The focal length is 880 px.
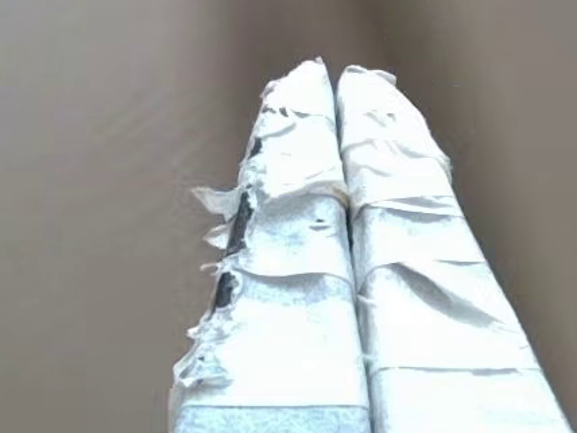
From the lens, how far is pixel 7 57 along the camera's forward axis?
1.874ft

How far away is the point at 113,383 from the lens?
635mm

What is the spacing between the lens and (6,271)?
22.70 inches

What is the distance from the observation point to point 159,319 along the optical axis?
0.66m

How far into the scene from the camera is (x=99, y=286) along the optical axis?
62.7cm

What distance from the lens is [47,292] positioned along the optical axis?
1.961 feet

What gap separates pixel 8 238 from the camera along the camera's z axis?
57.8 cm

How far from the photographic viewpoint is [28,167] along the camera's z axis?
586 millimetres
